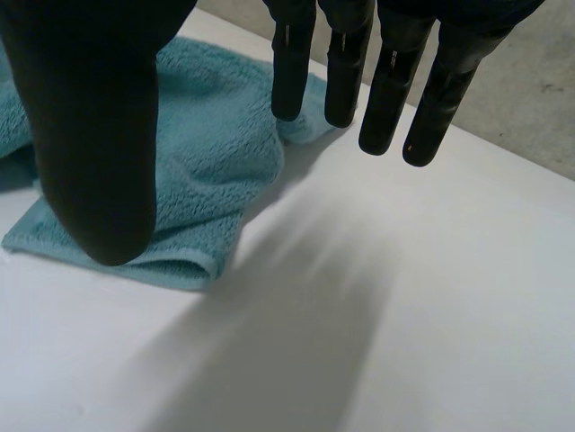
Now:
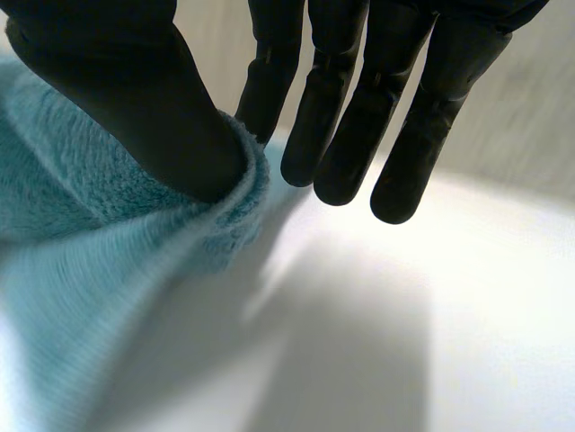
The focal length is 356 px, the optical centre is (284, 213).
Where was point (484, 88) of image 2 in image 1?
[514, 71]
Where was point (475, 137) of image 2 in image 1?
[494, 115]
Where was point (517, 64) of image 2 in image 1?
[551, 53]
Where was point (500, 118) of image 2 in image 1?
[522, 102]
